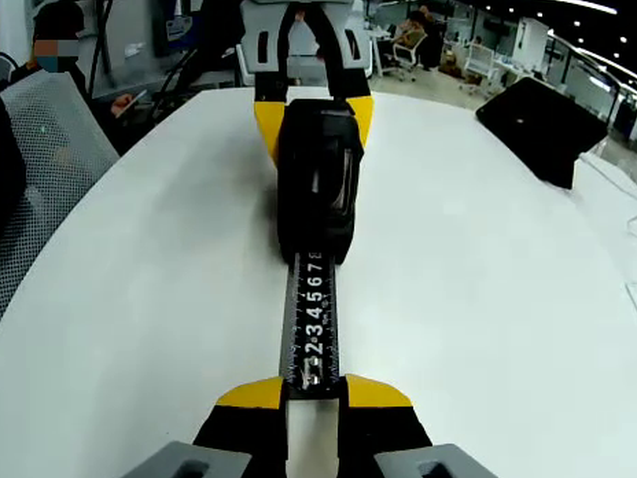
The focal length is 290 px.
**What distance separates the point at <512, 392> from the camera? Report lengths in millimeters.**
122 millimeters.

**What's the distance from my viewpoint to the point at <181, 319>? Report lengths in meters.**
0.148 meters.

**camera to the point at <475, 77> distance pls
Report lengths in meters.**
3.566 meters.

